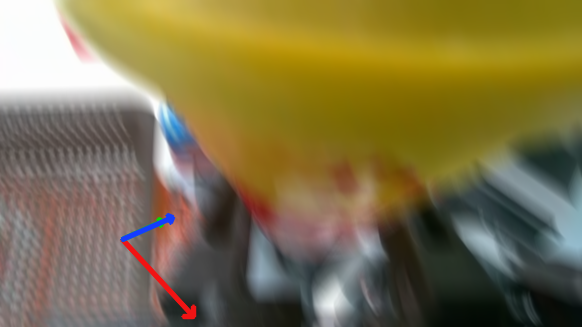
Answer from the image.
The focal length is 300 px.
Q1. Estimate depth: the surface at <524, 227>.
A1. 417 mm

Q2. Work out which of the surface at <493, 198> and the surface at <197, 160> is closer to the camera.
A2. The surface at <493, 198>

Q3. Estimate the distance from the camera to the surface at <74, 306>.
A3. 322 mm

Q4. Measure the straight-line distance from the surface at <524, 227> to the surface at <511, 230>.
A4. 17 mm

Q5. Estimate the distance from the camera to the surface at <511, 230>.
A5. 423 mm

